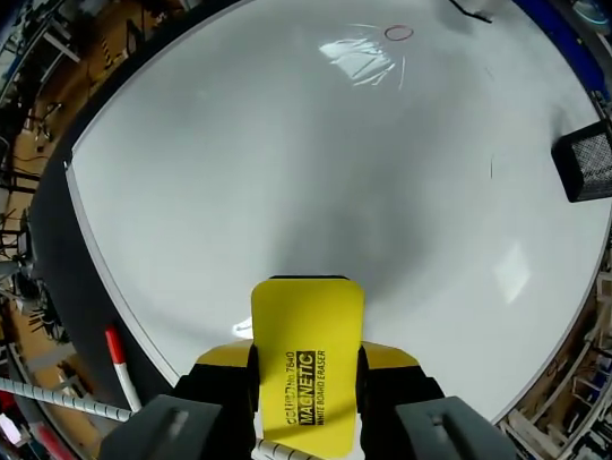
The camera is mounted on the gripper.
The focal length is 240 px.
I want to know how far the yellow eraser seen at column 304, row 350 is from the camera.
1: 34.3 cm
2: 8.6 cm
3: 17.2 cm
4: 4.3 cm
2
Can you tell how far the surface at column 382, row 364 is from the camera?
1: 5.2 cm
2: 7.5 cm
2
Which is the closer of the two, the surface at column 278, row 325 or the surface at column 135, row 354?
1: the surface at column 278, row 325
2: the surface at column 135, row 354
1
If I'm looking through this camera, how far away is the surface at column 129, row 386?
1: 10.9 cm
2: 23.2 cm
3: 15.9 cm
3
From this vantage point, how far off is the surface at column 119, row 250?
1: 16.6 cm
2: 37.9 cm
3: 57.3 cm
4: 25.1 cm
1
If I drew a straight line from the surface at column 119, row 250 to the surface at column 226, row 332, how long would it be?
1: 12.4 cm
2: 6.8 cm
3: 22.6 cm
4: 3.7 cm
1
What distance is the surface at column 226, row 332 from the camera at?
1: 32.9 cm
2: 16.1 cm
2
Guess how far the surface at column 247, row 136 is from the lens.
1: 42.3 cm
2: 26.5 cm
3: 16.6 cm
3
